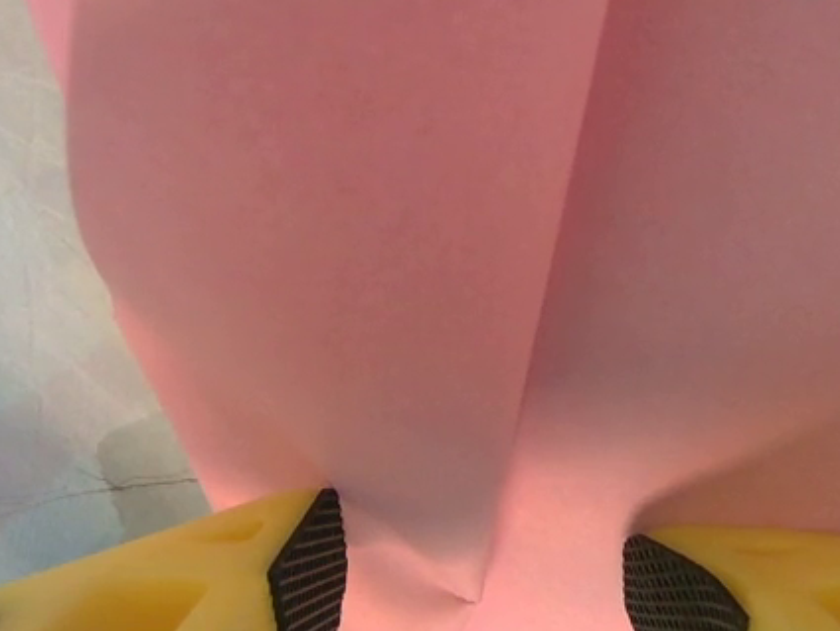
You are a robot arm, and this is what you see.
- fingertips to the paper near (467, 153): 0.05 metres
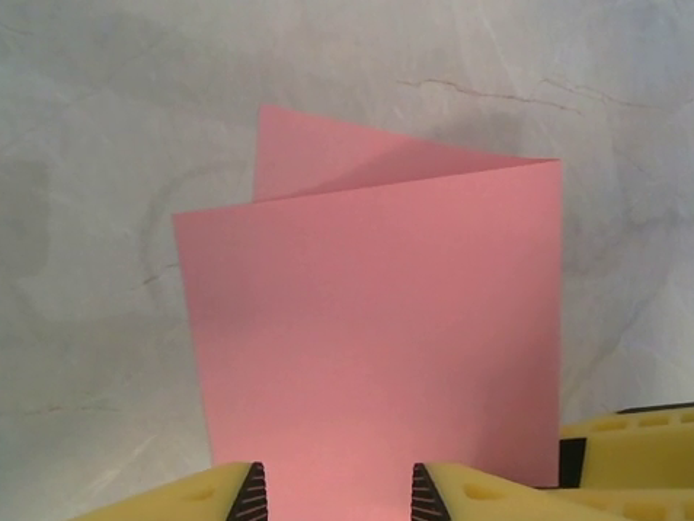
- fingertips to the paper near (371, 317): 0.05 metres
